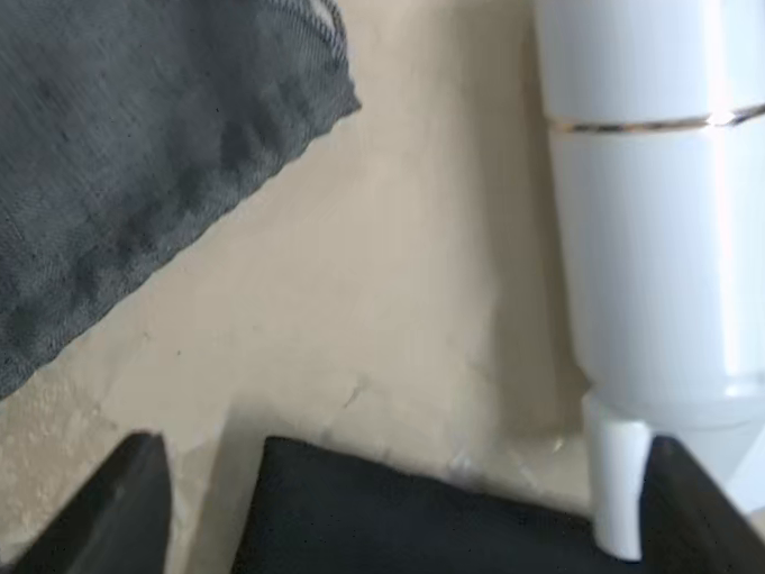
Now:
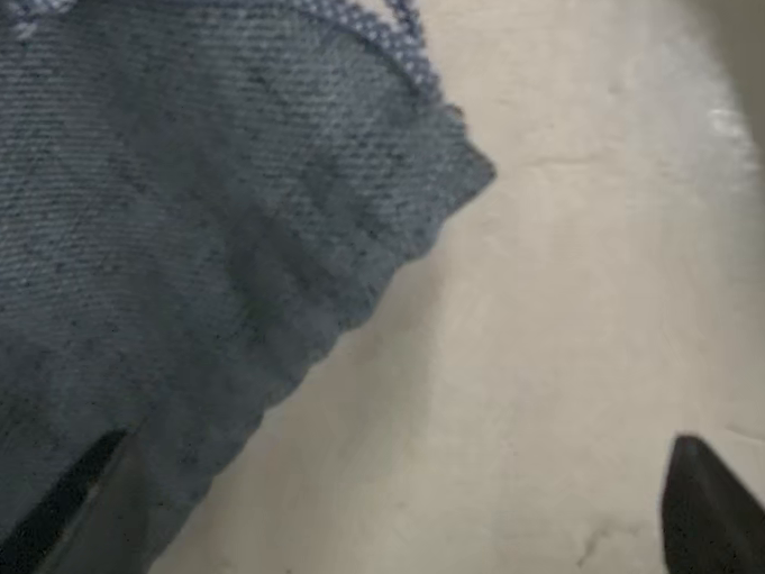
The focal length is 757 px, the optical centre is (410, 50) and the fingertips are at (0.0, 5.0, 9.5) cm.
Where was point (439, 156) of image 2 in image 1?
[340, 90]
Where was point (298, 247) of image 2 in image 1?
[267, 119]
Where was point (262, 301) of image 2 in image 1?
[237, 149]
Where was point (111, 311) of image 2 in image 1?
[149, 150]
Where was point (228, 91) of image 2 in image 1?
[261, 40]
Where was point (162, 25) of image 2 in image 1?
[241, 5]
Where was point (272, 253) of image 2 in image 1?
[250, 125]
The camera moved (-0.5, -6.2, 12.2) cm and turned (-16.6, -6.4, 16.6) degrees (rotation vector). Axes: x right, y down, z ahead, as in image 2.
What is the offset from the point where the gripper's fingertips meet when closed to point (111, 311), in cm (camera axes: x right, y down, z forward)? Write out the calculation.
Same point in image 1: (149, 150)
Lens distortion: small
With the camera's turn undone = (149, 150) rotated by (16.6, 6.4, -16.6) degrees = (248, -12)
Shift in y = -12 − 311 = -323 px
Pixels from centre = -12 − 50 = -62 px
Depth = (focal length × move down − pixels from centre × move ahead) ÷ shift = (757 × (-6.2) − (-62) × 12.2) ÷ (-323) = (-4693.4 − (-756.4)) ÷ (-323) = -3937 ÷ (-323) = 12.2 cm
Right of the camera ≈ -4.8 cm
Down from the camera ≈ 4.0 cm
Offset = (right, down, depth) − fingertips = (-4.8, 4.0, 12.2) − (0.0, 5.0, 9.5) = (-4.8, -1.0, 2.7) cm
Between the fingers? no
